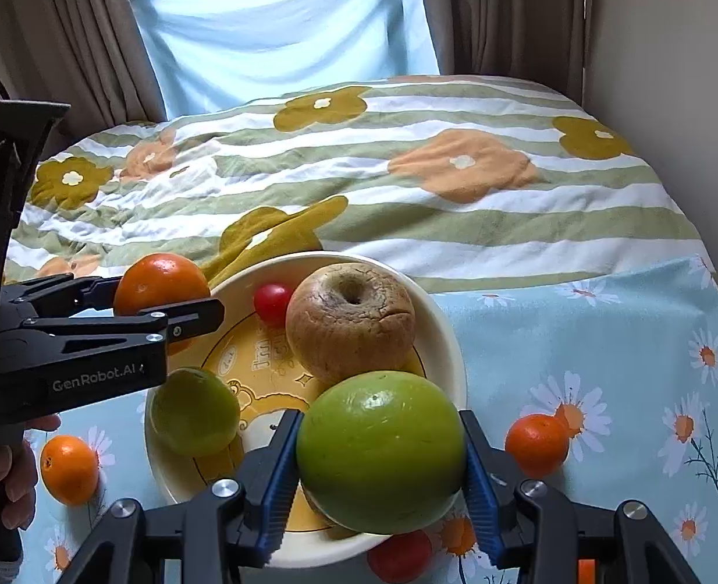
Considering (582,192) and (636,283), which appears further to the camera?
(582,192)

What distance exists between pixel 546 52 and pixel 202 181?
1.197 metres

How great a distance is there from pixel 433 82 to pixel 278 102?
46.1 centimetres

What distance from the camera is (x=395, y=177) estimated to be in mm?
650

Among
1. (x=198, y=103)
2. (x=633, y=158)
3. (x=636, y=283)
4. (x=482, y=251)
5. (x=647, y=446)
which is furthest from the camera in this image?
(x=198, y=103)

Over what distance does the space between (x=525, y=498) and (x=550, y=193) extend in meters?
0.632

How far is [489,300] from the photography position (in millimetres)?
250

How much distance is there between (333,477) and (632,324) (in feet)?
0.820

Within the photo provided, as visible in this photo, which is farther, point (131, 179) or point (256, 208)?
point (131, 179)

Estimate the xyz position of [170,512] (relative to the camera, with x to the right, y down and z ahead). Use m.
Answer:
(-0.047, 0.051, 0.065)

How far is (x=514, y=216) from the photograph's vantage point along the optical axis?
548 mm

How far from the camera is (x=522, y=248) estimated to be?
19.98 inches

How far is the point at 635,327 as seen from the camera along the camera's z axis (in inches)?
8.26

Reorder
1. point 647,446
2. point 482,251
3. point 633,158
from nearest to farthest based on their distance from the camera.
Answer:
point 647,446 → point 482,251 → point 633,158

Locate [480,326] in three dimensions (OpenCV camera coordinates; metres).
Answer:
(0.083, 0.023, 0.234)

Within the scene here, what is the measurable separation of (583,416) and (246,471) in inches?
7.89

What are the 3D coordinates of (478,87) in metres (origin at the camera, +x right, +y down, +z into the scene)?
(0.330, -0.599, 0.867)

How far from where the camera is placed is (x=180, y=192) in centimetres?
78.4

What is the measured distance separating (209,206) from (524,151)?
68.1 centimetres

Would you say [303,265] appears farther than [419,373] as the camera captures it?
Yes

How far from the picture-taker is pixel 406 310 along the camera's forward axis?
7.25 inches

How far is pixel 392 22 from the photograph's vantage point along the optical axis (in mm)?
1062

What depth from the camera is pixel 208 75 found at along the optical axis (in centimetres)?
118.0
